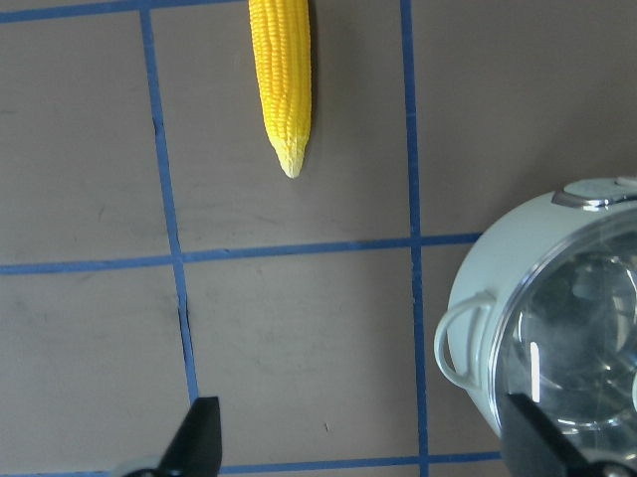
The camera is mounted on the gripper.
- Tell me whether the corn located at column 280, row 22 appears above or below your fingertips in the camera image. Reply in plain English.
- The corn located at column 280, row 22 appears above the fingertips in the camera image.
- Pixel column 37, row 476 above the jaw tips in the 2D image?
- No.
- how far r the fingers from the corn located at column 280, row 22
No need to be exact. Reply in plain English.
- Distance is 33 centimeters.
